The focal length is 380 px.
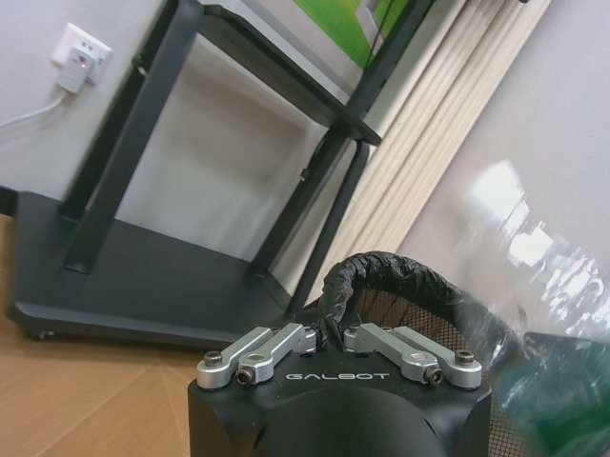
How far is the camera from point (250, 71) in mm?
908

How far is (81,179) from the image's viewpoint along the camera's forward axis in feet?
2.466

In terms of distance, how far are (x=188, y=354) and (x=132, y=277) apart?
191 mm

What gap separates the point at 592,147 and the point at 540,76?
0.306 m

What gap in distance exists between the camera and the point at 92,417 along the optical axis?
516 mm

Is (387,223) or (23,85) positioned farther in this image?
(387,223)

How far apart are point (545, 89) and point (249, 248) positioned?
42.16 inches

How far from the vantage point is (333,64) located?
107.3 centimetres

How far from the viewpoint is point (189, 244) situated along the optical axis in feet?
3.448

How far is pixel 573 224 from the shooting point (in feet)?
3.385

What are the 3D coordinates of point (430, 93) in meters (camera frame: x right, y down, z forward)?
(0.369, -0.422, 1.118)

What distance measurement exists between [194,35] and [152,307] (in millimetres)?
480

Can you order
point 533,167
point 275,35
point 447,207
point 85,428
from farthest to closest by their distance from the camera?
point 447,207, point 533,167, point 275,35, point 85,428

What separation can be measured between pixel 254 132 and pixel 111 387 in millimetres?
716

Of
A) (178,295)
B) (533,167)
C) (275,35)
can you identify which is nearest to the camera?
(178,295)

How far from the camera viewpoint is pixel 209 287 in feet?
2.881

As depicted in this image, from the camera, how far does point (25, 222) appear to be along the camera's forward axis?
0.676 meters

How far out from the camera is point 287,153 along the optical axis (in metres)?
1.128

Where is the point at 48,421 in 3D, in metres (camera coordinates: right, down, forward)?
(-0.331, 0.239, 0.477)

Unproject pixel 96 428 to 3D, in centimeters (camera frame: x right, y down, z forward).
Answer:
(-28.5, 26.4, 50.5)

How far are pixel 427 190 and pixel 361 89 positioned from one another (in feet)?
1.481

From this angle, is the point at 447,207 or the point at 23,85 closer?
the point at 23,85

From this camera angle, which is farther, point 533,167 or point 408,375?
point 533,167
